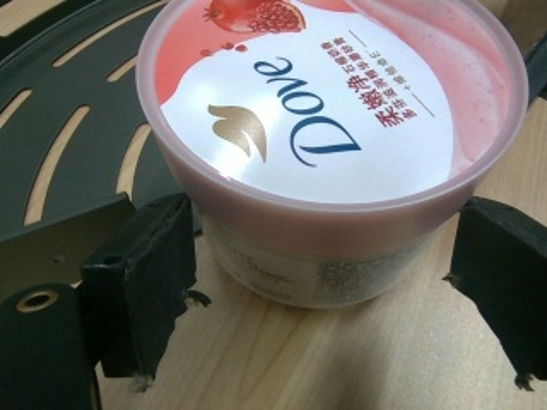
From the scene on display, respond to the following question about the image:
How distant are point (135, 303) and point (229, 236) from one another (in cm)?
2.7

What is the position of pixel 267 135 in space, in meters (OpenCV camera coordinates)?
(-0.001, -0.014, 0.074)

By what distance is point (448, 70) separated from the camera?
0.267ft

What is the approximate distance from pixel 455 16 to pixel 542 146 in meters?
0.126

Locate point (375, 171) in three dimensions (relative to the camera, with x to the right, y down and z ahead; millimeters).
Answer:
(19, -6, 68)

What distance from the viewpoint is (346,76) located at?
0.266ft

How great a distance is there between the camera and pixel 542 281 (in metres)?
0.061

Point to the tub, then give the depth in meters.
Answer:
[330, 128], 0.074 meters

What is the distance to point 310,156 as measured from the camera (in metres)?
0.071

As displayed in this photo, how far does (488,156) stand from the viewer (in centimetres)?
7.0

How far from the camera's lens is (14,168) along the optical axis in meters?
0.185

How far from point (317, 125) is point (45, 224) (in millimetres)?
95

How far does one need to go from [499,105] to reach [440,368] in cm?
9.5

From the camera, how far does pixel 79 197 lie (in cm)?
17.3

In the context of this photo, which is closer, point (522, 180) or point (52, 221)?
point (52, 221)

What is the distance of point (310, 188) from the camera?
0.067 metres

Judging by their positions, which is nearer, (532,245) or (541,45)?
(532,245)

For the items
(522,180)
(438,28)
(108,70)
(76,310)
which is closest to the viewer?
(76,310)
